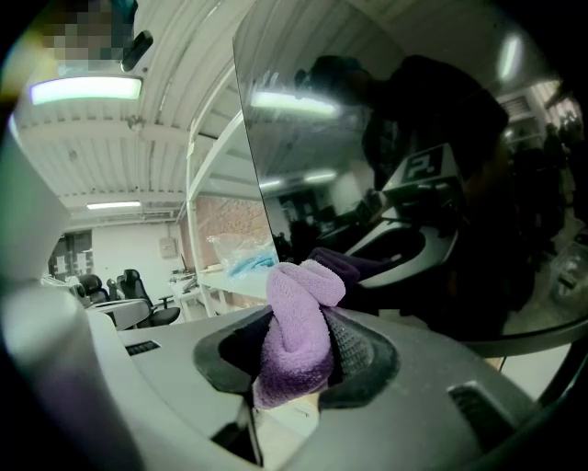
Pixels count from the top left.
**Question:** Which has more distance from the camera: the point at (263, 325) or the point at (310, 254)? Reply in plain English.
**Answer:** The point at (310, 254) is deeper.

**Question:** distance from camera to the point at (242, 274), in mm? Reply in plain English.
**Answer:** About 312 mm from the camera.

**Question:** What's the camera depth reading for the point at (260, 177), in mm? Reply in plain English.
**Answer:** Maybe 148 mm.

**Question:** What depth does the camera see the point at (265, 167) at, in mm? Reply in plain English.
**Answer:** 139 mm or so.

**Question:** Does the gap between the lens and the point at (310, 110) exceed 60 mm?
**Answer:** Yes

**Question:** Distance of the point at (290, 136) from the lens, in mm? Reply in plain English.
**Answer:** The point at (290, 136) sits about 110 mm away.

